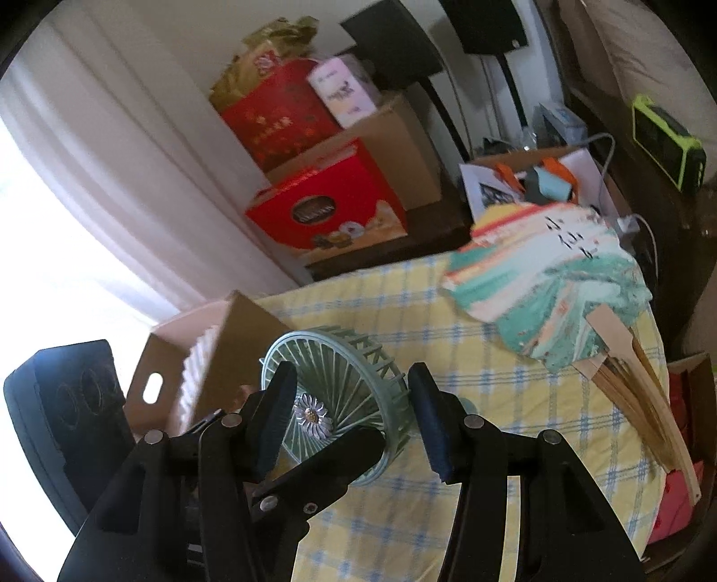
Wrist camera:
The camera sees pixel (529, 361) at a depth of 7 inches.
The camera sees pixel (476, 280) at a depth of 9 inches.
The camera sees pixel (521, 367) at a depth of 8 inches.
